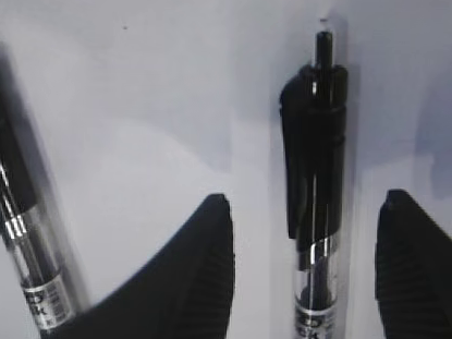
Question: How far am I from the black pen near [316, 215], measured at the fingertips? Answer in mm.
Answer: about 12 mm

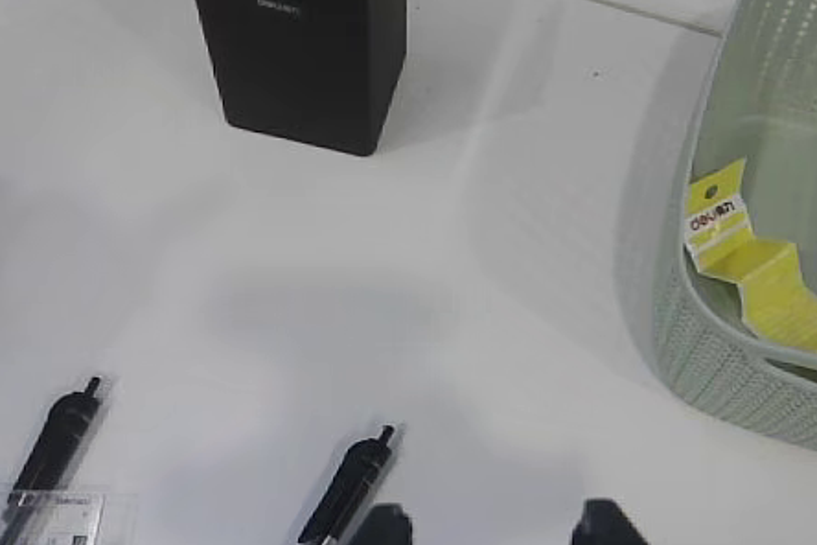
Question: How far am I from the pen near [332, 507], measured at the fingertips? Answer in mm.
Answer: about 244 mm

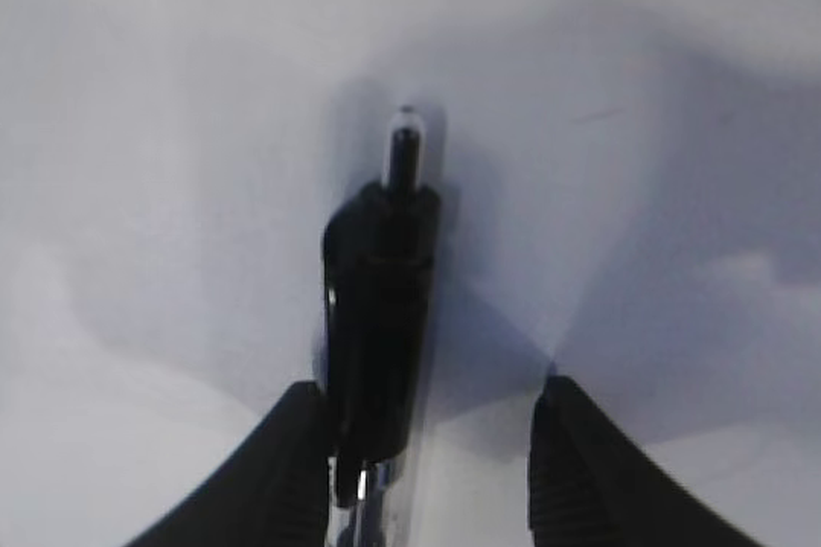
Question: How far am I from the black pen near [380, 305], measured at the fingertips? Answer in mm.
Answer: about 25 mm

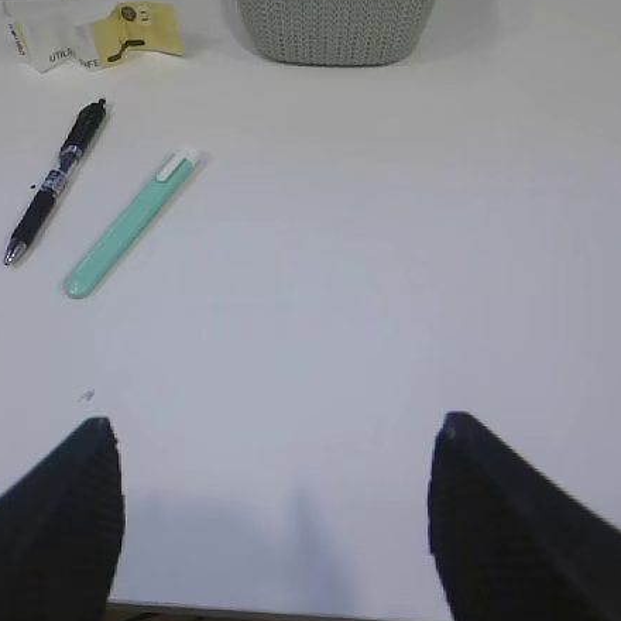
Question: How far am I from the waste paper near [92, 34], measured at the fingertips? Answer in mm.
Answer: about 449 mm

